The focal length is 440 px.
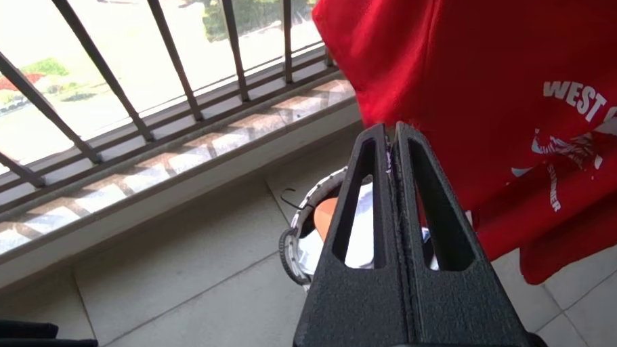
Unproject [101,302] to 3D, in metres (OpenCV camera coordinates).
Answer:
(-0.588, 0.368, 1.338)

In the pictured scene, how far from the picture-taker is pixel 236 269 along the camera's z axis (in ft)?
4.517

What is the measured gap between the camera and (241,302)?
4.383 ft

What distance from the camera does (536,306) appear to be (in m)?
1.362

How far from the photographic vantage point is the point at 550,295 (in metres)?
1.372

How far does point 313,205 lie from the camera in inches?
46.69

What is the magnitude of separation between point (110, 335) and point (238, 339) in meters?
0.352

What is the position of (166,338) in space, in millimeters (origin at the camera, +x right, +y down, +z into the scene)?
(-391, 461, 1296)

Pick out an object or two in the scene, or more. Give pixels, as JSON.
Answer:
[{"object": "red T-shirt", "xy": [525, 41]}]

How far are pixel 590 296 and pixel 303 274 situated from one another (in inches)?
37.41

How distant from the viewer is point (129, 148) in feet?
3.990

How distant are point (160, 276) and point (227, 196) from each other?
31.1cm

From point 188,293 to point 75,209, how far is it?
1.274ft

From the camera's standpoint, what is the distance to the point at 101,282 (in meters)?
1.363

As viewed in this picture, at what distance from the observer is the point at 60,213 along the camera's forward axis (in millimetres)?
1196
